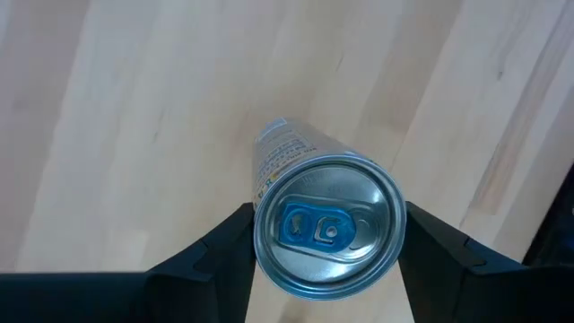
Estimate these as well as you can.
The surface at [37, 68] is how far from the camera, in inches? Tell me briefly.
Approximately 8.7 inches.
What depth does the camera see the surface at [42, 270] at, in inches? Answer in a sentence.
It's roughly 9.8 inches from the lens.
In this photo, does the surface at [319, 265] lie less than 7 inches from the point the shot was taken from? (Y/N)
Y.
